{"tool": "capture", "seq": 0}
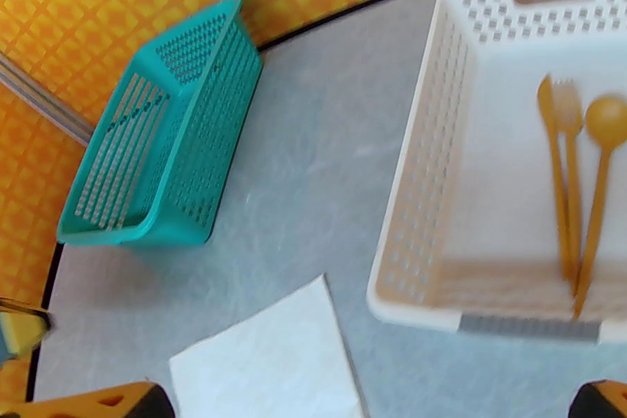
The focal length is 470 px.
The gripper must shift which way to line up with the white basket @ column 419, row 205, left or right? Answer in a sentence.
Measured against the claw, the white basket @ column 419, row 205 lies right.
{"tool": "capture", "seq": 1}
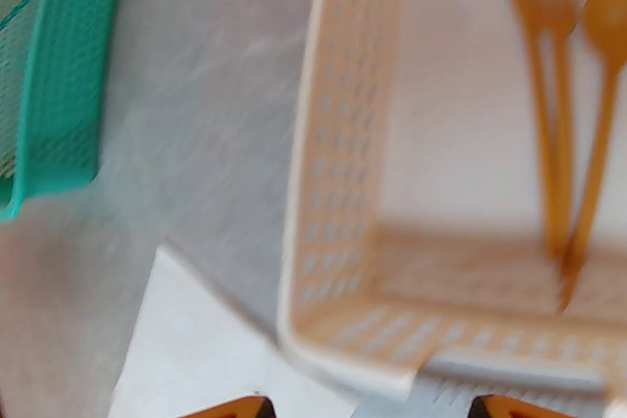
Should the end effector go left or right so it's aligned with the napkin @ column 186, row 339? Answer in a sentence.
Relative to the gripper, the napkin @ column 186, row 339 is on the left.
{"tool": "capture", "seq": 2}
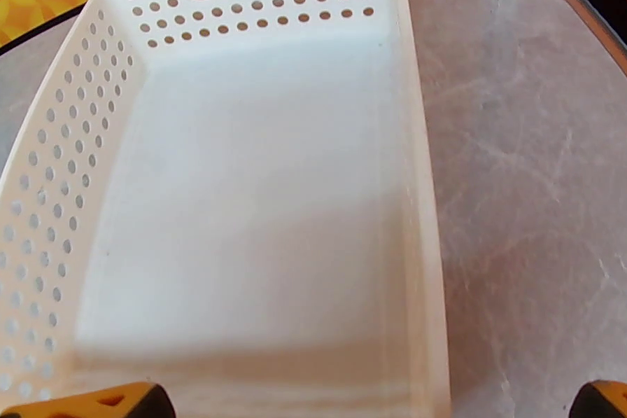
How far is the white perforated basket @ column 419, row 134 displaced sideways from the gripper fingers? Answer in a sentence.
I need to move sideways to line up with the white perforated basket @ column 419, row 134, and the move is 0.7 in right.
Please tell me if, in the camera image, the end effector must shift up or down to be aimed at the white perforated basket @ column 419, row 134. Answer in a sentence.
In my own camera frame, to point at the white perforated basket @ column 419, row 134 I have to go up.
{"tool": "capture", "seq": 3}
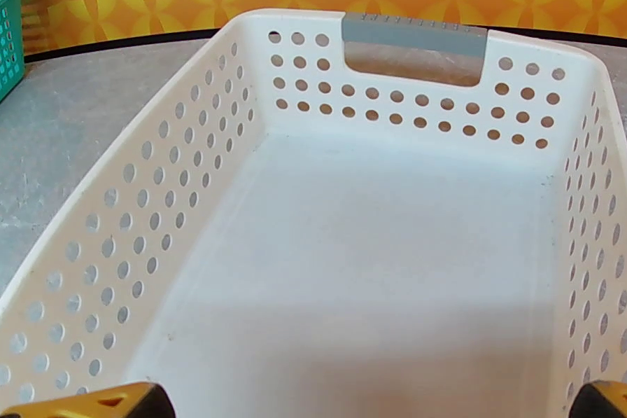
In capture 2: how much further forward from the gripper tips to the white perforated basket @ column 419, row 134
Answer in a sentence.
The white perforated basket @ column 419, row 134 lies ahead of the gripper tips, along the gripper axis, by 3.8 in.
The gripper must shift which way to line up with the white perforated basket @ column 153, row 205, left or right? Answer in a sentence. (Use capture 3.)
The side of the gripper that the white perforated basket @ column 153, row 205 is on is the left.
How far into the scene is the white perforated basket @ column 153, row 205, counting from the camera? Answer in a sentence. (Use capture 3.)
In camera coordinates, the white perforated basket @ column 153, row 205 has a depth of 7.9 in.
